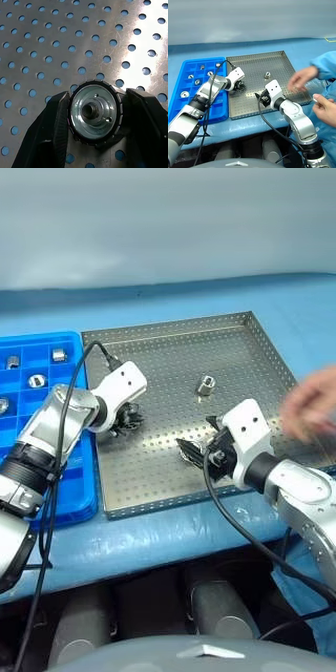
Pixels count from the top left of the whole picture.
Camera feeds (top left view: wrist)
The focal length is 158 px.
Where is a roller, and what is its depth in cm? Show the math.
Location: (94, 114)
Edges: (90, 145), (103, 80)
Apparent size = sqrt((103 - 90)**2 + (145 - 80)**2) = 66 px
True size ~ 4.1 cm
Distance from the camera = focal length * true size / apparent size = 158 * 4.1 / 66 = 9.8 cm
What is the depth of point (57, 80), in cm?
12.5
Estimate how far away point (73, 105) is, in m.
0.105
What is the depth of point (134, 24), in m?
0.128
